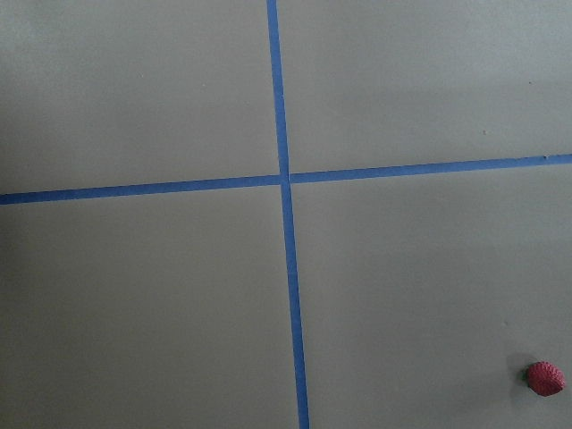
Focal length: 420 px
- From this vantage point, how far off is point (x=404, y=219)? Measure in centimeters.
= 41.2
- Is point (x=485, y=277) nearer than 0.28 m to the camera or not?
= no
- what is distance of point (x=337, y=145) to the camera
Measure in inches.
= 16.3
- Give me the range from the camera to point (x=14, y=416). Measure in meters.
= 0.389
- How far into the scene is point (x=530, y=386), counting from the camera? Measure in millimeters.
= 393
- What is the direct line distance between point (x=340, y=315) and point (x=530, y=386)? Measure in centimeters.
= 19.1
